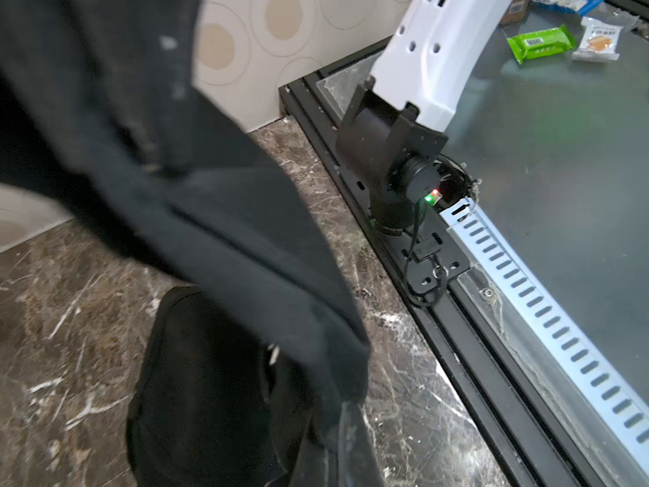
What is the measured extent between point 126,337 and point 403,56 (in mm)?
401

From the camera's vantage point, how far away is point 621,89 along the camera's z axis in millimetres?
392

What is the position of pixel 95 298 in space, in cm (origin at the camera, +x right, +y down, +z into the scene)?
(-29.7, 6.7, 39.2)

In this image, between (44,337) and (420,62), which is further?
(44,337)

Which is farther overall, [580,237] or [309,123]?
[309,123]

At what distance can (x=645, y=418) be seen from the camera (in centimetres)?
23.2

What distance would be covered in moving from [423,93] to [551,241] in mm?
226

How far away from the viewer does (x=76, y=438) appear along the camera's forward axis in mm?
312

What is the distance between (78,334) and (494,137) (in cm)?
58.4

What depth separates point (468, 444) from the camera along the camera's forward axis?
0.249m

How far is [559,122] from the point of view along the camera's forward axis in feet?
1.267

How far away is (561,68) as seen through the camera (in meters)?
0.430

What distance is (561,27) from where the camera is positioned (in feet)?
1.475

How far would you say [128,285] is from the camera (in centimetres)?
39.1

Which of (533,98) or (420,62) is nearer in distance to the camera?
(420,62)

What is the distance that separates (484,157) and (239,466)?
16.31 inches

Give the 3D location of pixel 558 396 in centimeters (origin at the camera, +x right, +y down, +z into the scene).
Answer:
(20.7, 12.7, 25.1)
